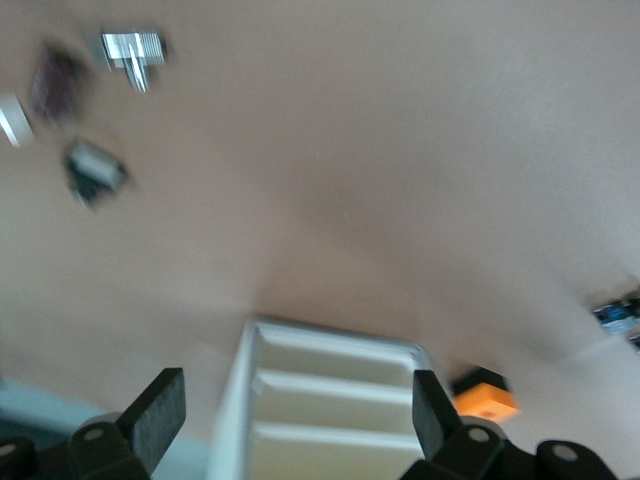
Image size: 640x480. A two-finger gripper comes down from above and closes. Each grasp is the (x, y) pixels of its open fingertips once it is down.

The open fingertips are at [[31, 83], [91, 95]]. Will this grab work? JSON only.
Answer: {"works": true}

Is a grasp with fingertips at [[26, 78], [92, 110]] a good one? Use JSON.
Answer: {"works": true}

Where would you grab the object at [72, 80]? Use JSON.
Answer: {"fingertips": [[30, 68], [91, 103]]}

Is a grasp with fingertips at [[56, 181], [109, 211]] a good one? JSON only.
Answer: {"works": false, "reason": "slips"}

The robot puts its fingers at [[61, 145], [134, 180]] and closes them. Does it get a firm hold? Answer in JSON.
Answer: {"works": true}

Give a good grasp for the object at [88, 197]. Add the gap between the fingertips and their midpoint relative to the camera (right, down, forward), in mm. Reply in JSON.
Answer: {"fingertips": [[61, 160], [129, 187]], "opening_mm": 67, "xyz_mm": [-234, -72, 398]}

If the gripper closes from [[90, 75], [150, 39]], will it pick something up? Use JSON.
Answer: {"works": false, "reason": "finger_hits_object"}

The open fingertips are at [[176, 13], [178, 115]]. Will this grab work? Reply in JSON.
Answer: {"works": false, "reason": "slips"}

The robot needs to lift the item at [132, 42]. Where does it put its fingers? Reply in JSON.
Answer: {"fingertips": [[130, 3], [141, 108]]}

